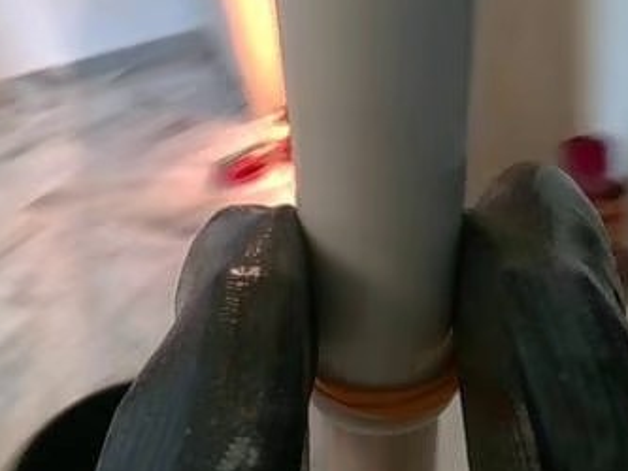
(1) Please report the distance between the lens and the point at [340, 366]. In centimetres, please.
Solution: about 10 centimeters
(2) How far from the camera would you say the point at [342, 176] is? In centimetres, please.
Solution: about 8 centimeters
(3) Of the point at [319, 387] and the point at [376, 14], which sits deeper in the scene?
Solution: the point at [319, 387]
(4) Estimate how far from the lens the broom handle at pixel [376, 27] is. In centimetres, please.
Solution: about 7 centimeters
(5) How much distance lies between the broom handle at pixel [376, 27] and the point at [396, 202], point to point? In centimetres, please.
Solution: about 2 centimeters
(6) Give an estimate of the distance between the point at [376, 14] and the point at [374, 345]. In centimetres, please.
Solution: about 4 centimeters
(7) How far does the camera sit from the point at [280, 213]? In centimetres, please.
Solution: about 9 centimeters
